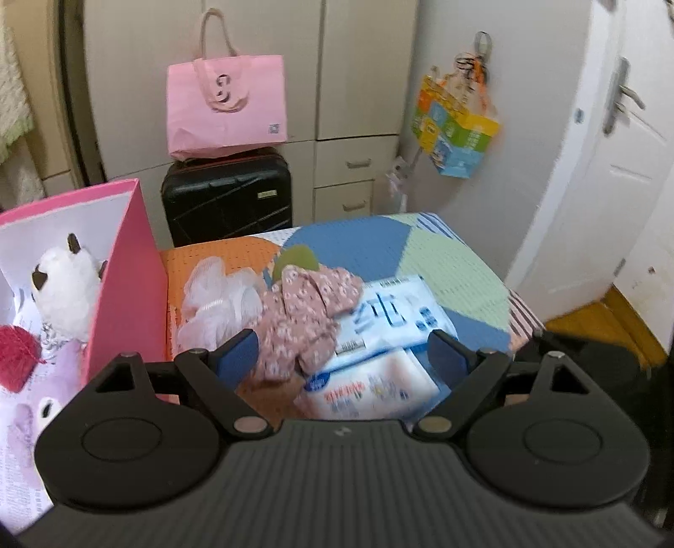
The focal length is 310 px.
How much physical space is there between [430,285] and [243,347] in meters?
0.221

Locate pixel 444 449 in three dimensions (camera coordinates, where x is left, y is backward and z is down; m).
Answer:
(-0.021, -0.052, 0.037)

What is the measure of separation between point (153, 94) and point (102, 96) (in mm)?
157

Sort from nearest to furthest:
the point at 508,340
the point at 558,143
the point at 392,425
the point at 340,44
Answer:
1. the point at 392,425
2. the point at 508,340
3. the point at 558,143
4. the point at 340,44

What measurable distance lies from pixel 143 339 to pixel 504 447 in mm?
192

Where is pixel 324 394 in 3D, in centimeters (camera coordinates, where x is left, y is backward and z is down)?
(1.0, -18.4, 8.4)

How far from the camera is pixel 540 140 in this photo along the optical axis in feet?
1.902

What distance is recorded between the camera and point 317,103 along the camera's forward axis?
2.990ft

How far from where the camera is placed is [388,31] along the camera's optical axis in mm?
828

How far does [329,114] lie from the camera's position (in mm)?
953

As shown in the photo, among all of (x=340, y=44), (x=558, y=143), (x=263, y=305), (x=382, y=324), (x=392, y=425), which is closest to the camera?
(x=392, y=425)

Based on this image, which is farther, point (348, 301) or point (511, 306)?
point (511, 306)

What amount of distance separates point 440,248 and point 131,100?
2.824 feet

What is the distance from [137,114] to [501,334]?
0.953 meters

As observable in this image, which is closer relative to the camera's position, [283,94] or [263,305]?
[263,305]

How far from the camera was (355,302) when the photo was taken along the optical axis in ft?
0.707

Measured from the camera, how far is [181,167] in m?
0.756

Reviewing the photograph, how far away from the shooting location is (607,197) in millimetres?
687

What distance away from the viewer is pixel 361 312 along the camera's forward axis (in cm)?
23.7

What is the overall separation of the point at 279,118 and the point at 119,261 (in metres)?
0.705

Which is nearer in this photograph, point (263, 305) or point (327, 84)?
point (263, 305)

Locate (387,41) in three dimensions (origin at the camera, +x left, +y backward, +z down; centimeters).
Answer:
(-15.7, -85.3, -72.4)

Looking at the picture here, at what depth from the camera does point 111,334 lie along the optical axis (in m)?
0.117
